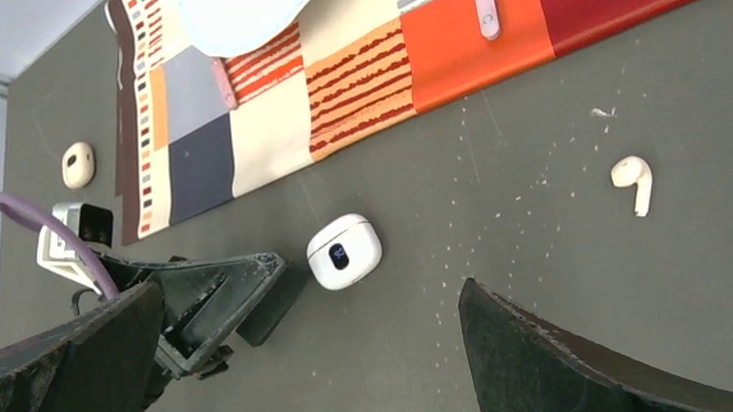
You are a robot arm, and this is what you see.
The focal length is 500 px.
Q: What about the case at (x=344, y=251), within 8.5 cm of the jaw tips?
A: no
